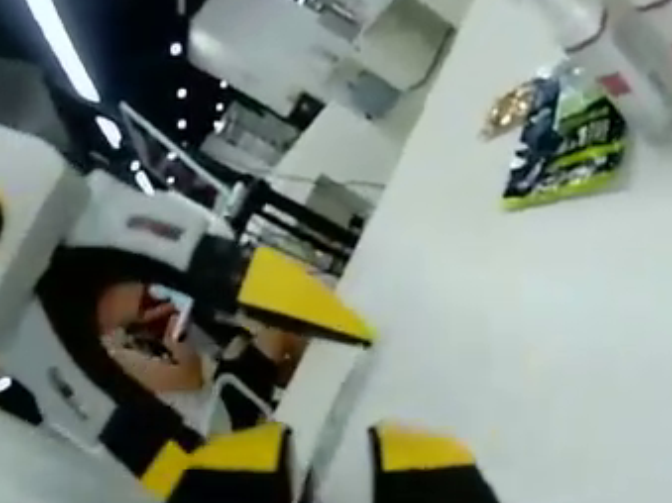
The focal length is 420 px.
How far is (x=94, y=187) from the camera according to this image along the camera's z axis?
0.481 feet

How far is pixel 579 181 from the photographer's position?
232 millimetres

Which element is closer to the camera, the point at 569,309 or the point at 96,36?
the point at 569,309

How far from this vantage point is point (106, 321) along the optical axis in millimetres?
164

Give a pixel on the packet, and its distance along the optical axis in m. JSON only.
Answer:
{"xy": [567, 139], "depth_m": 0.260}

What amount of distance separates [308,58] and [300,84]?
0.934 ft

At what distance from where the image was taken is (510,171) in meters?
0.317

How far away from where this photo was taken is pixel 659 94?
158 millimetres

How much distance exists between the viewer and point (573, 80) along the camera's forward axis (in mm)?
281

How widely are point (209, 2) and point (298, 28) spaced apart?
1.037 metres

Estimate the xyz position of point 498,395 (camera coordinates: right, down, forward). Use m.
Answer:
(0.093, 0.083, 0.216)

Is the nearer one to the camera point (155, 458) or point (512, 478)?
point (155, 458)

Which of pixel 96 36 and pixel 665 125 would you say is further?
pixel 96 36

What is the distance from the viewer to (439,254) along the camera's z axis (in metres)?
0.368

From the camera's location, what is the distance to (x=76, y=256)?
5.48 inches

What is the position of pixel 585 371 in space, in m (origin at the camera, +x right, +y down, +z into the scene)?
(0.121, 0.059, 0.169)

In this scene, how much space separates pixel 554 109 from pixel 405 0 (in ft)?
11.474

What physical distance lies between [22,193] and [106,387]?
7.3 centimetres
